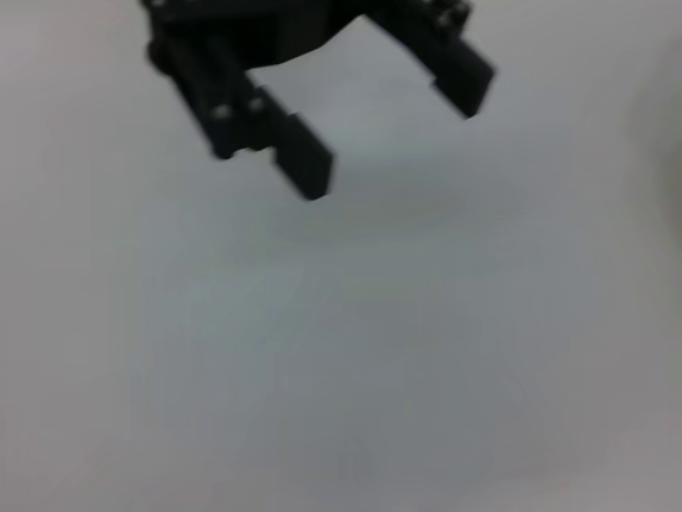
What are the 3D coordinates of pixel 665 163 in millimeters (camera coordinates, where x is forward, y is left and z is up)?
(374, -168, 48)

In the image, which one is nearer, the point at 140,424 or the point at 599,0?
the point at 140,424

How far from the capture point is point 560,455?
29.1cm

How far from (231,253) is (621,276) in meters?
0.19

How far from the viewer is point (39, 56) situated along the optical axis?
42.9 cm

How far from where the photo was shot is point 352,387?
31.0cm

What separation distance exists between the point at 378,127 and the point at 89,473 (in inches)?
8.79

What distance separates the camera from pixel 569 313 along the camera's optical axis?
0.33 meters

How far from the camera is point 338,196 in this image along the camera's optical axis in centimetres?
36.8

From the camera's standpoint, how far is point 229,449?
11.71 inches

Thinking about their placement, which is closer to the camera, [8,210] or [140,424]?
[140,424]

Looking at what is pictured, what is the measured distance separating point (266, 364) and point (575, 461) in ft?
0.44

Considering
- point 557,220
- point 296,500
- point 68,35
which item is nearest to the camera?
point 296,500

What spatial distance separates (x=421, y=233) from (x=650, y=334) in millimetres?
113

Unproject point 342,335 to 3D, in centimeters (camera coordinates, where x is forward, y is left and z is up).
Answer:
(32.5, -0.1, -3.6)

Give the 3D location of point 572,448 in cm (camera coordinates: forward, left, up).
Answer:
(29.3, -9.4, -7.8)

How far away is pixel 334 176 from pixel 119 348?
13.6 centimetres

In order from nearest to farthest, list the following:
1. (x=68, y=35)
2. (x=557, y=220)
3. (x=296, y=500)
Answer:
(x=296, y=500) < (x=557, y=220) < (x=68, y=35)

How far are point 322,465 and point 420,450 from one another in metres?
0.04

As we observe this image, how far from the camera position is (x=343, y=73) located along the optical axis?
417 mm

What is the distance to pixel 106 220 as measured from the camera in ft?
1.20

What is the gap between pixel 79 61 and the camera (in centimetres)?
42.7

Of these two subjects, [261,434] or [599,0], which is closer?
[261,434]
